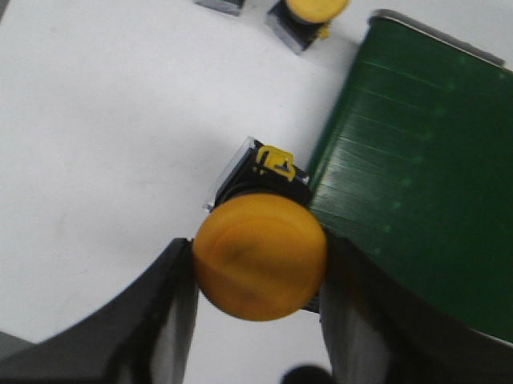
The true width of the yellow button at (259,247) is 4 centimetres.
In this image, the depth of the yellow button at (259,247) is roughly 11 centimetres.
